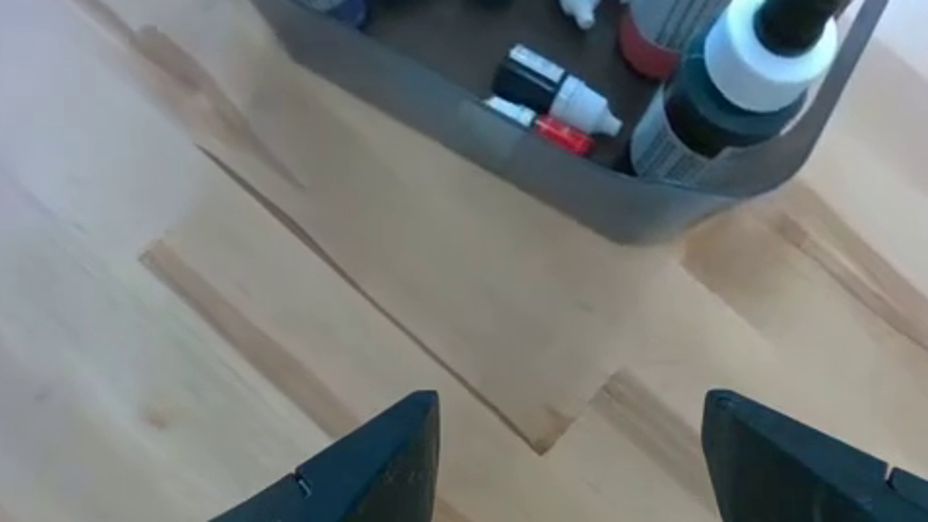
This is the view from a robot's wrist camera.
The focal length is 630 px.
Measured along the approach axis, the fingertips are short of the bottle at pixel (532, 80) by 15 centimeters.
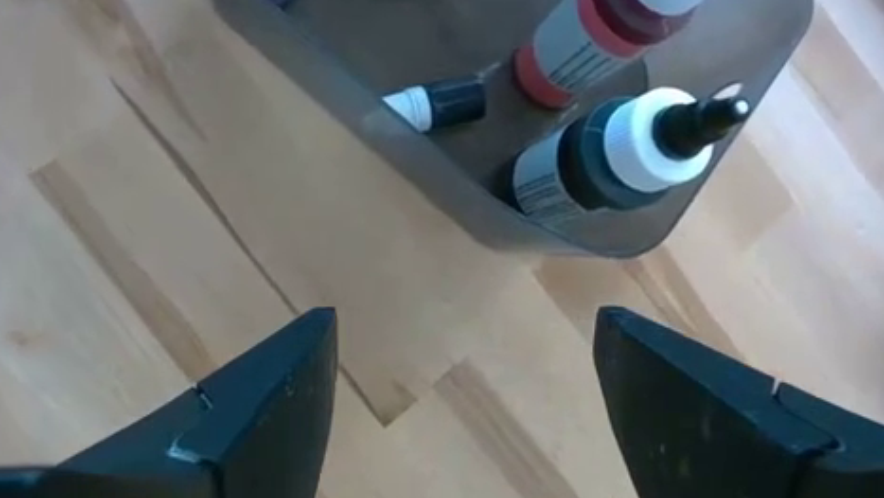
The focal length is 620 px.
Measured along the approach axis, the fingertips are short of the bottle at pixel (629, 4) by 11 centimeters.
